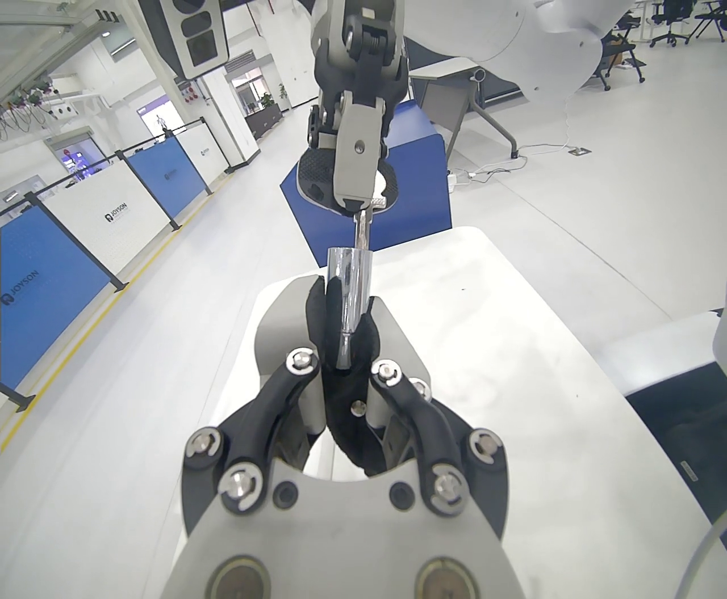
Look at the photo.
Measured in 3D, the distance from the blue box at (409, 187) to the silver key at (362, 226) is 0.6 meters.
Comparing point (123, 210) with the silver key at (362, 226), the nearer to the camera is the silver key at (362, 226).
The z-distance from the camera to point (150, 292) is 2.5 meters.
The distance from point (150, 292) to point (123, 210) is 1.4 meters.
